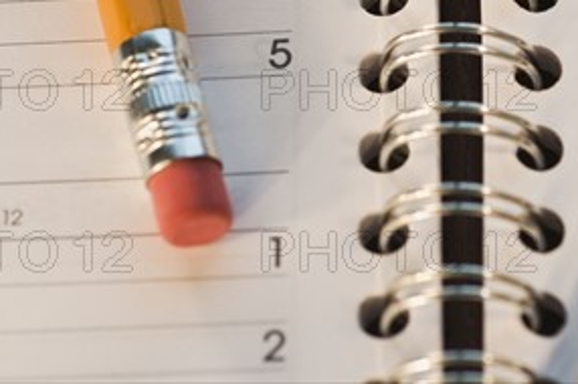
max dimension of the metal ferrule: 1.3 centimeters.
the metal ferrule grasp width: 0.7 centimeters.
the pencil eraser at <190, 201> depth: 25.9 centimeters.
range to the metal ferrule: 26.3 centimeters.
